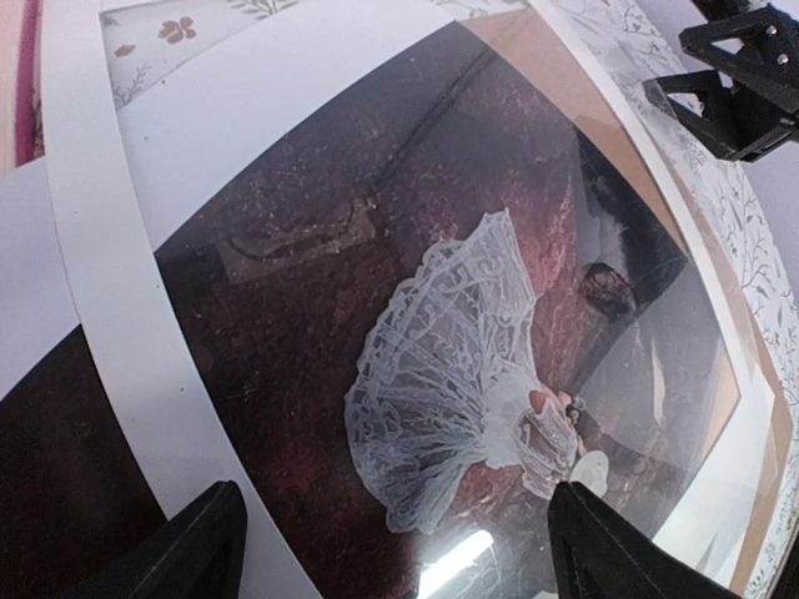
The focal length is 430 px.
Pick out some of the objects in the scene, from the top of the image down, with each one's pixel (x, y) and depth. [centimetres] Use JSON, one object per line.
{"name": "dark brown photo print", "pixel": [432, 306], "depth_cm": 13.7}
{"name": "white paper strip", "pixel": [166, 416], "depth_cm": 9.8}
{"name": "white paper strip", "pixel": [714, 511], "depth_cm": 17.4}

